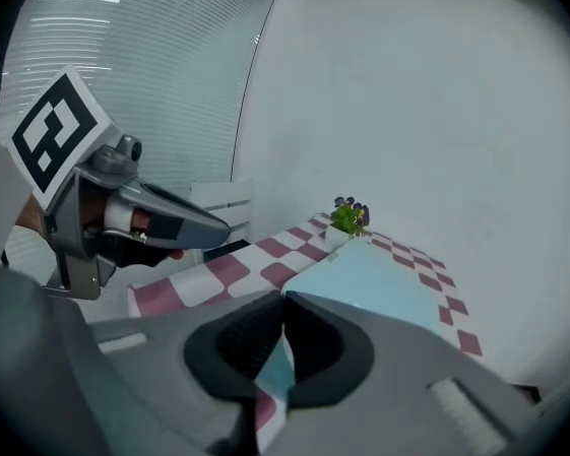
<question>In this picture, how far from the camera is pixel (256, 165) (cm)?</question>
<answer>77.9</answer>
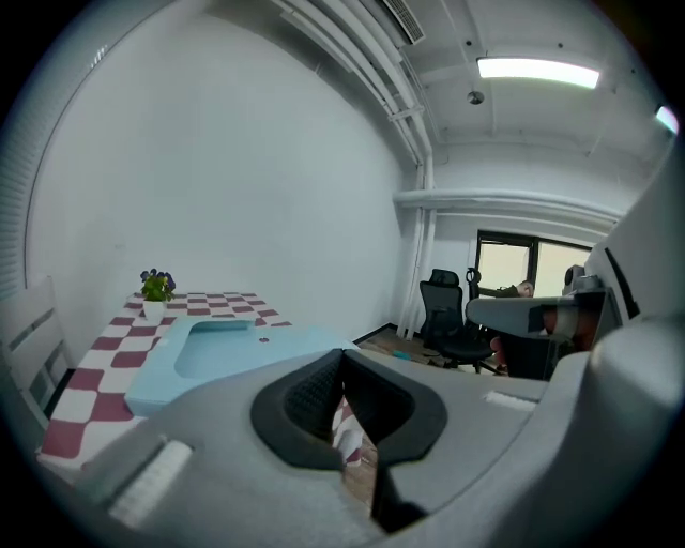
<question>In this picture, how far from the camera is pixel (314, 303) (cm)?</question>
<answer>125.1</answer>
